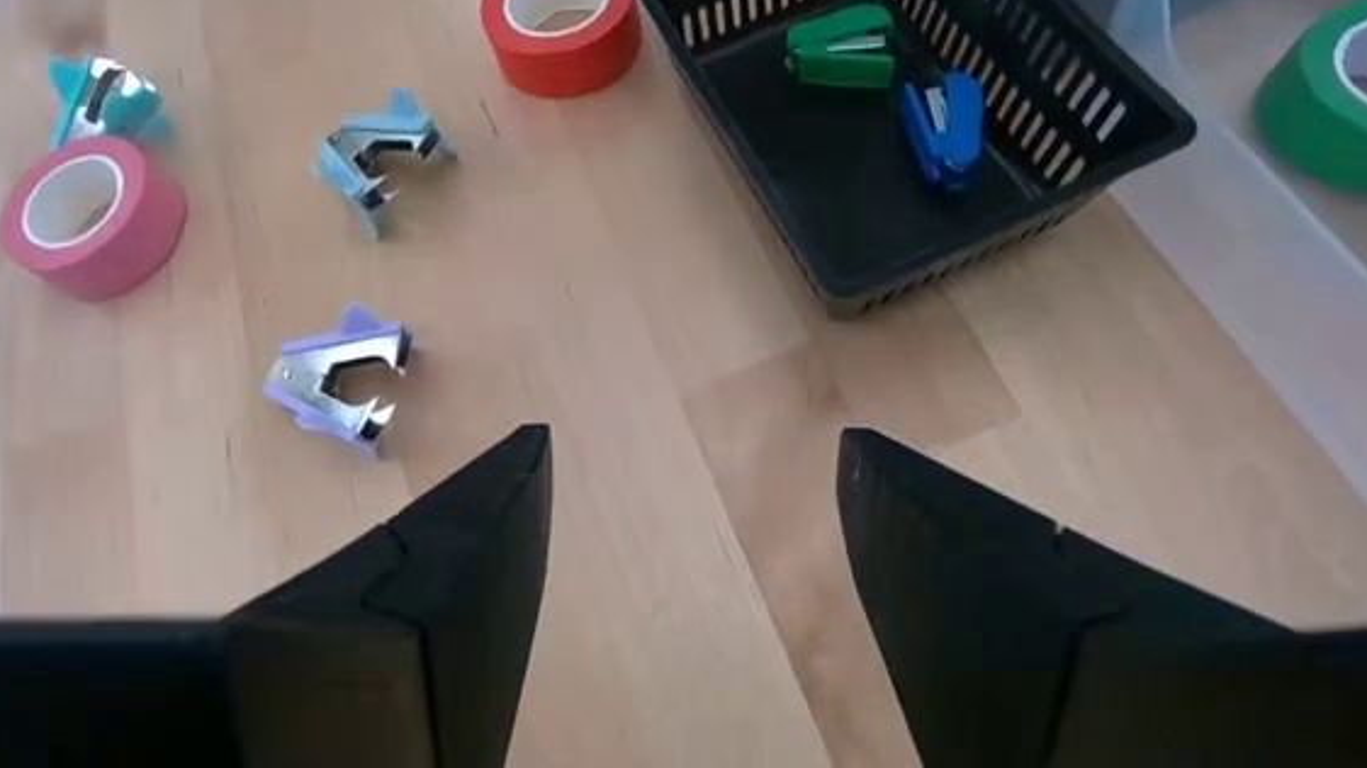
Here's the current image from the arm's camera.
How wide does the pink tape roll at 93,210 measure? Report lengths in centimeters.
Roughly 6.5 centimetres.

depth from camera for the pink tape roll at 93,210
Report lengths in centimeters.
Roughly 31.4 centimetres.

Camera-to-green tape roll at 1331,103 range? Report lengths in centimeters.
Roughly 23.9 centimetres.

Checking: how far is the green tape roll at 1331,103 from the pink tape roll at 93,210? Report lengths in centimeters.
Roughly 43.6 centimetres.

